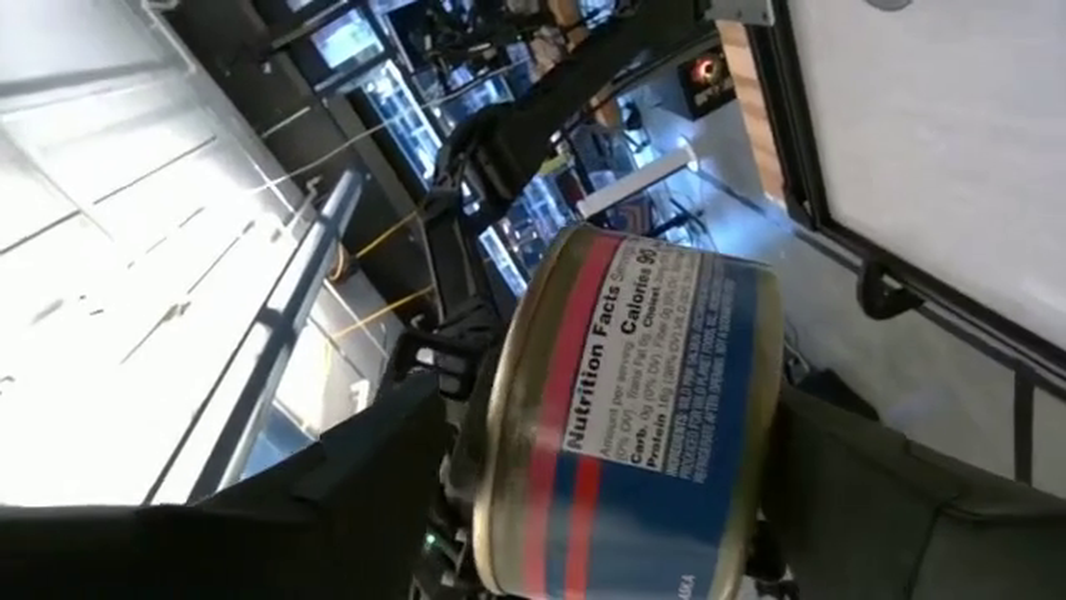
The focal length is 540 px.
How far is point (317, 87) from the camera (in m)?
4.183
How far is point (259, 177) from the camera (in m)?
4.321
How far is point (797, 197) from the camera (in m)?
0.774
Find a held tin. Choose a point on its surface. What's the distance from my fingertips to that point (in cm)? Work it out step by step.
Where the fingertips would meet: at (588, 399), depth ≈ 11.0 cm
Held tin: at (633, 417), depth ≈ 9.0 cm
Forward = object depth - fingertip depth = 9.0 - 11.0 = -2.0 cm
Right of the fingertips ≈ 0.6 cm
Down from the fingertips ≈ 0.0 cm
Straight-line distance = √(forward² + right² + down²) = √((-2.0)² + 0.6² + 0.0²) = 2.1 cm
